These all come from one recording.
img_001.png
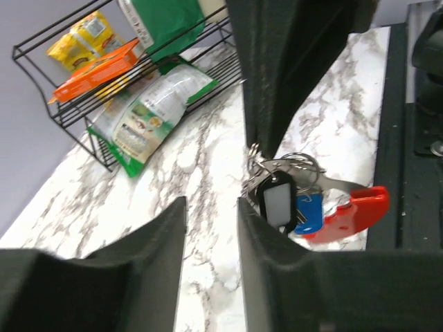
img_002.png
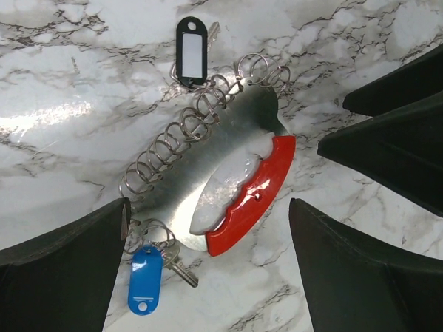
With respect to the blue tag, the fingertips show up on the right side of the frame.
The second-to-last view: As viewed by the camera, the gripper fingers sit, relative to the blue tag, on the left.
